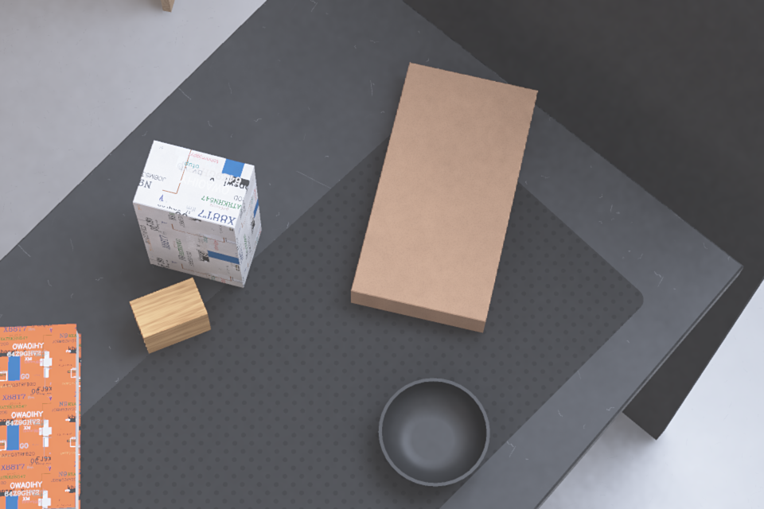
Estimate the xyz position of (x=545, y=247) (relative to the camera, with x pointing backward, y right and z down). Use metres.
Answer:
(-1.748, 0.161, -0.007)

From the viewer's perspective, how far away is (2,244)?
2.731m

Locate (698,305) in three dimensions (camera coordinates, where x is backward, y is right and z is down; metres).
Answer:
(-1.731, 0.308, 0.049)

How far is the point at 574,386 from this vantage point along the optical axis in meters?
1.699

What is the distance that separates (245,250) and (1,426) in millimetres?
278

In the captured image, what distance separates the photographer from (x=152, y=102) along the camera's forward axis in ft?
9.252

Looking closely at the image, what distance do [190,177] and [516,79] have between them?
568 millimetres

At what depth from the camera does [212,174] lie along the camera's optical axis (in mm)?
1595

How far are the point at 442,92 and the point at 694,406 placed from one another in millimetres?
1059

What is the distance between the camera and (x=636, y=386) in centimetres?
170.1

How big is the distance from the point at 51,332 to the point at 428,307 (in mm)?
357

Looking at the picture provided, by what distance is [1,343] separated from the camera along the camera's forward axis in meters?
1.670

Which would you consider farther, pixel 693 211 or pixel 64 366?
pixel 693 211

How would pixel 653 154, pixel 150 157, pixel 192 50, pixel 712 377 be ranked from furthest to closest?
1. pixel 192 50
2. pixel 712 377
3. pixel 653 154
4. pixel 150 157

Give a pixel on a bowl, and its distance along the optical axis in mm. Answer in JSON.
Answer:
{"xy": [434, 432], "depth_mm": 1676}

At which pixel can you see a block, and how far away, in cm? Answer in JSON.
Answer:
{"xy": [170, 315], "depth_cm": 166.5}

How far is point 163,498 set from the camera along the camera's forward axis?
1.653 m

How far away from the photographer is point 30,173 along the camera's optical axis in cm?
277.3

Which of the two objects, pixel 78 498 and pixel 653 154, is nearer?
pixel 78 498
